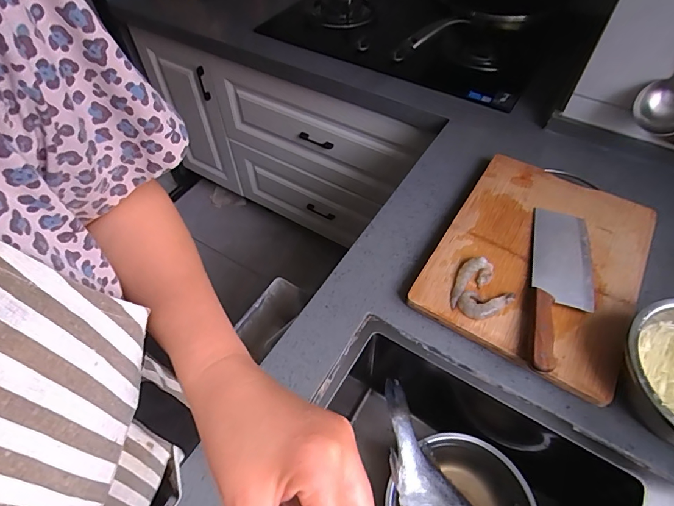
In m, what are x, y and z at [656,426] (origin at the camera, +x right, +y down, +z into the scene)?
(0.373, 0.203, 0.470)

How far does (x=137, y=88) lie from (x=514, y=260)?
54.5 centimetres

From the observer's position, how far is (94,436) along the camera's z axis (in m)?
0.207

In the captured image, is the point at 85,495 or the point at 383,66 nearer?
the point at 85,495

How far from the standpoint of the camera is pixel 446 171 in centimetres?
75.1

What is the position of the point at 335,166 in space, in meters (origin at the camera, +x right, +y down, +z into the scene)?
(-0.004, -0.250, 1.160)

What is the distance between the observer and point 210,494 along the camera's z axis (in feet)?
1.484

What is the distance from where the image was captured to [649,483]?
45.6 centimetres

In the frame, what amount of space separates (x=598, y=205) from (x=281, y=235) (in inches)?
47.48

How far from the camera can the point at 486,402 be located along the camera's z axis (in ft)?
2.252

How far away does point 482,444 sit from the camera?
60.6cm

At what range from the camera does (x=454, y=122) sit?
2.734ft

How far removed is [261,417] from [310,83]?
92.1 centimetres

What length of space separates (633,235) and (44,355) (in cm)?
74.3

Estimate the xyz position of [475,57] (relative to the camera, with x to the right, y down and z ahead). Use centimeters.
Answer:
(31.1, -44.0, 90.7)

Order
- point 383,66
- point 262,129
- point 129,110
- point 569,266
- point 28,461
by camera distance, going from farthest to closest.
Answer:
1. point 262,129
2. point 383,66
3. point 569,266
4. point 129,110
5. point 28,461

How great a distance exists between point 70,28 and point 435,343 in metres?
0.505

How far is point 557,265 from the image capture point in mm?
583

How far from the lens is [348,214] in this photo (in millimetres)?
1304

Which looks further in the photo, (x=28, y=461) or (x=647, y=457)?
(x=647, y=457)

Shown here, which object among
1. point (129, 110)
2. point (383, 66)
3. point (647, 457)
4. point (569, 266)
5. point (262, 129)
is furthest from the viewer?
point (262, 129)

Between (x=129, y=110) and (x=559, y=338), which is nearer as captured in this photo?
(x=129, y=110)

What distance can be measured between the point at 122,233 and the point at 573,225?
2.079 feet
